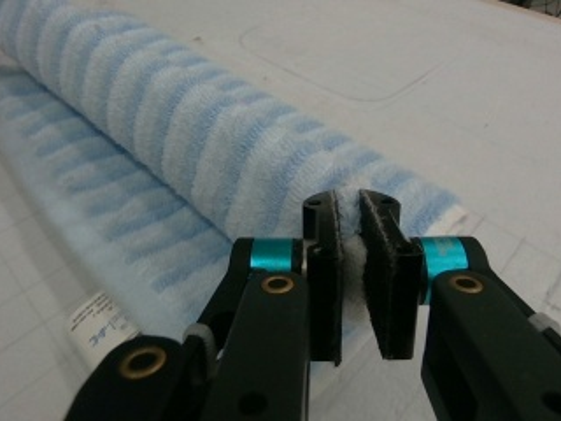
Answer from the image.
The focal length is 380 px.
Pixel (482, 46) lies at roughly twenty-nine centimetres from the camera.
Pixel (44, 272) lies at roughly seventeen centimetres from the camera.
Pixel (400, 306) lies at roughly eight centimetres from the camera.
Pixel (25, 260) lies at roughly seventeen centimetres from the camera.
